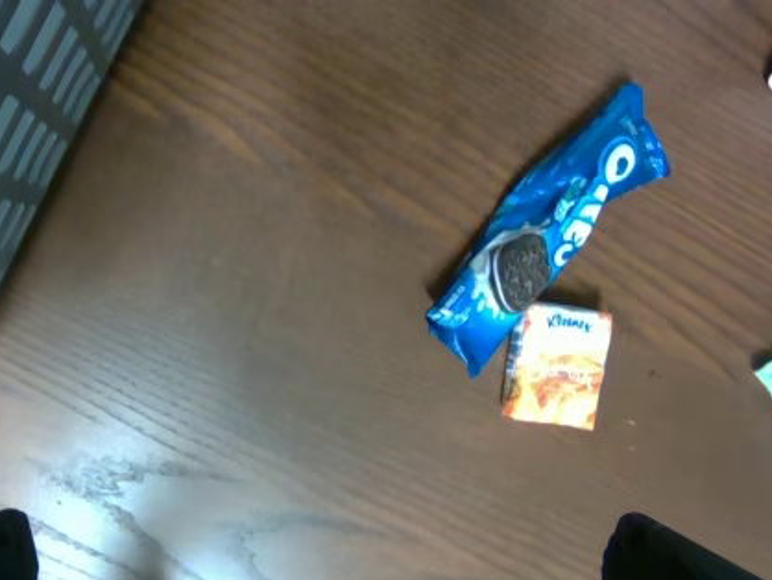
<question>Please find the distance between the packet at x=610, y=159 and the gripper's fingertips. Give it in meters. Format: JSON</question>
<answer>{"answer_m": 0.323}</answer>
